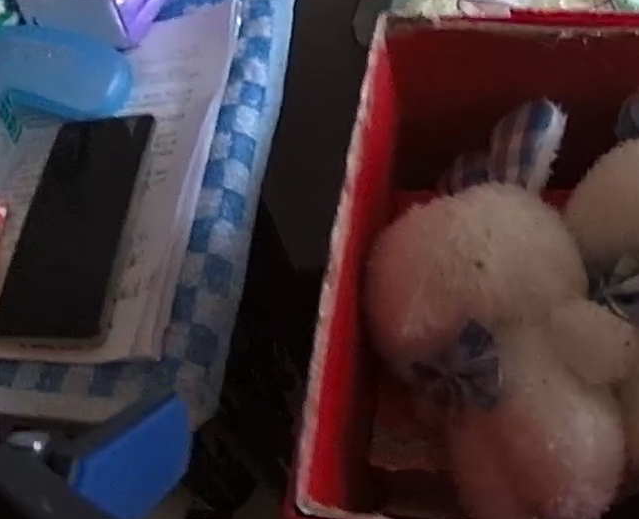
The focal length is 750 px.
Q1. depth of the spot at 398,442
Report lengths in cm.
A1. ~26.0 centimeters

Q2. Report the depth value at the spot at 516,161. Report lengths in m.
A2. ~0.269 meters

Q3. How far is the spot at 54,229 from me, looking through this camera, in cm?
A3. ~42.0 centimeters

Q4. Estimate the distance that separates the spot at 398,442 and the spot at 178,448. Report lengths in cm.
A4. ~14.1 centimeters

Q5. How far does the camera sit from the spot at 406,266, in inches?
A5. ~8.9 inches

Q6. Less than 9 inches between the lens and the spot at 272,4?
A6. no

